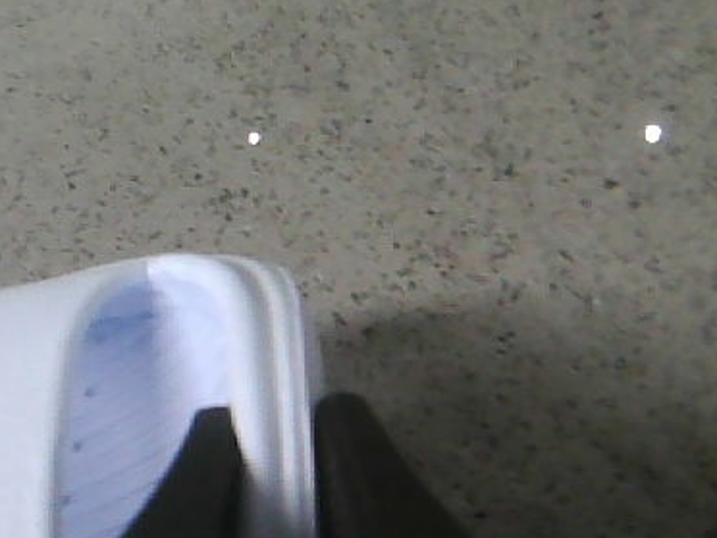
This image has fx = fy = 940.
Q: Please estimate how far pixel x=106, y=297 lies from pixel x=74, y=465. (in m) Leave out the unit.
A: 0.025
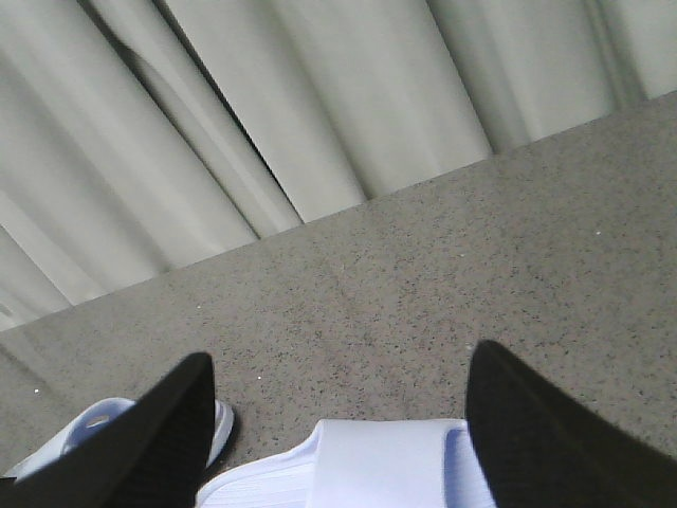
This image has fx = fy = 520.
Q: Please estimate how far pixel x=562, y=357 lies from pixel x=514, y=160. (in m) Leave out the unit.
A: 0.294
